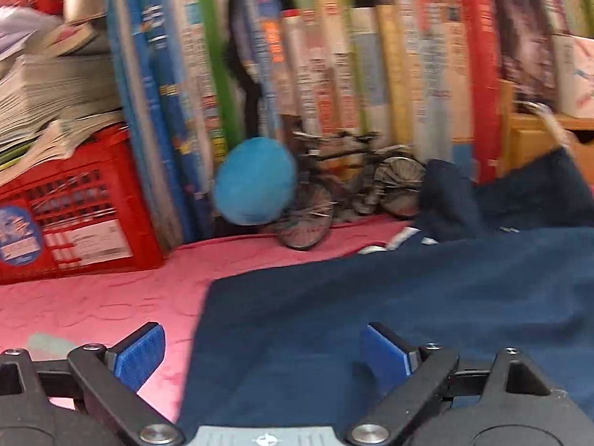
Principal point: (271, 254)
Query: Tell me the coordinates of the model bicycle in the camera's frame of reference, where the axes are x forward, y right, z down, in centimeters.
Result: (33.0, 11.5, -5.8)
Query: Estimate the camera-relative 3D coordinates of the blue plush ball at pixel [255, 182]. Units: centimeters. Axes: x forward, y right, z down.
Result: (29.3, -0.9, -4.8)
